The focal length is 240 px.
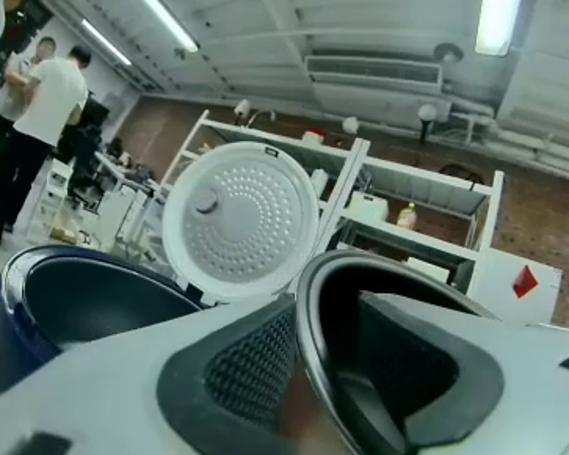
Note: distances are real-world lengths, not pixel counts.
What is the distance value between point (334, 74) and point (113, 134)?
559.7cm

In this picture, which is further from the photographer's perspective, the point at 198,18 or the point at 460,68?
the point at 198,18

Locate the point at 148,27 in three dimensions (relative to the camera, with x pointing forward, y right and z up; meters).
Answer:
(2.681, -2.273, 2.911)

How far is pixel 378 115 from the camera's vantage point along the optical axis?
78.85 inches

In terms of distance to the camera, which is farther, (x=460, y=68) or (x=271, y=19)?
(x=271, y=19)

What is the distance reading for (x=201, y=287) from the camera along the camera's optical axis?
36.7cm

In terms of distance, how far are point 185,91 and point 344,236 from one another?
426.1 cm

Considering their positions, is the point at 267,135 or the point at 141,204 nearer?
the point at 267,135

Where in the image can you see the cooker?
(66, 309)

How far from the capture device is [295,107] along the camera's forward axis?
263.5cm

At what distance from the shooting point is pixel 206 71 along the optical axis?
336.7cm

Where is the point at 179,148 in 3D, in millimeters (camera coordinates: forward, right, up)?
(3651, -1752, 1228)

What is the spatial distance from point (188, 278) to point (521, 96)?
2.47 meters

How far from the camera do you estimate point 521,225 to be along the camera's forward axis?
1430 mm

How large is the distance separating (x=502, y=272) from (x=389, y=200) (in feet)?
3.71

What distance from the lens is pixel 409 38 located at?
129.7cm

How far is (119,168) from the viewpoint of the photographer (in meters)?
3.61

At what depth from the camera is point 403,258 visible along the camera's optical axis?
182.9 centimetres
